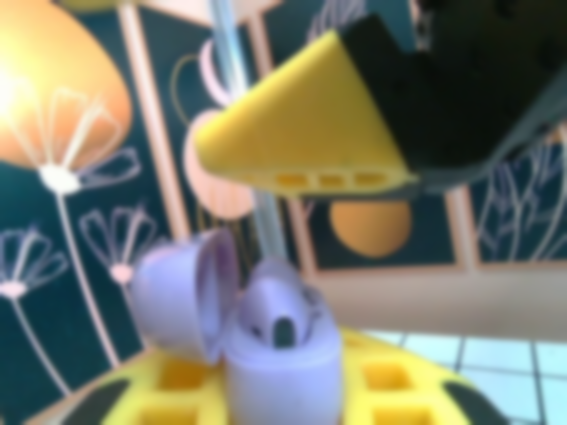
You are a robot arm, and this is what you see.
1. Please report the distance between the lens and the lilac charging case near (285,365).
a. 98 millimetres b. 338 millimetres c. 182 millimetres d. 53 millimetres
d.
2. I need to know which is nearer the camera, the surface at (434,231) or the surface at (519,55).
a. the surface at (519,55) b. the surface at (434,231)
a.
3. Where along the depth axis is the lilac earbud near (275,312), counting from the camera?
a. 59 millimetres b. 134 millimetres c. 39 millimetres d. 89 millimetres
a.
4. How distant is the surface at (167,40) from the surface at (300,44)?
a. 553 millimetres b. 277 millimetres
b.
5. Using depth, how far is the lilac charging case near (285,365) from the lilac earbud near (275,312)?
9 millimetres
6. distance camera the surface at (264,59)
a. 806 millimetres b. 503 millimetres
a.
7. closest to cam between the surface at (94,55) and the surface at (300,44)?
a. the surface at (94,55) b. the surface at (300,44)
a.
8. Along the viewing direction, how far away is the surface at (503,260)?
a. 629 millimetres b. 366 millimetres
a.
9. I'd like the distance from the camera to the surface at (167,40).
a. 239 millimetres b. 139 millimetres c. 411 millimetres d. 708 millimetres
d.
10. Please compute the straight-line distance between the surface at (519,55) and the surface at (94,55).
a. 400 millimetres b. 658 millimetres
b.
